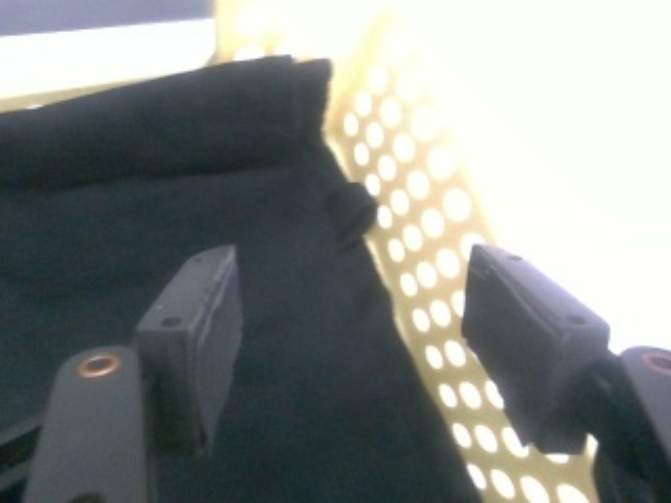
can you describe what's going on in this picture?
a gripper with two dark grey fingers is hovering over a dark piece of fabric. the fabric sits in a pale yellow plastic basket with rows of round holes in its side. the right side of the view is very bright and washed out.
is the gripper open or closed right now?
open
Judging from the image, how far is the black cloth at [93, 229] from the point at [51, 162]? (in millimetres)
~30 millimeters
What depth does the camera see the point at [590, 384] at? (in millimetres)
~74 millimeters
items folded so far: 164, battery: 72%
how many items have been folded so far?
164 items have been folded so far.
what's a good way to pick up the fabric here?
pinch a raised fold and lift gently
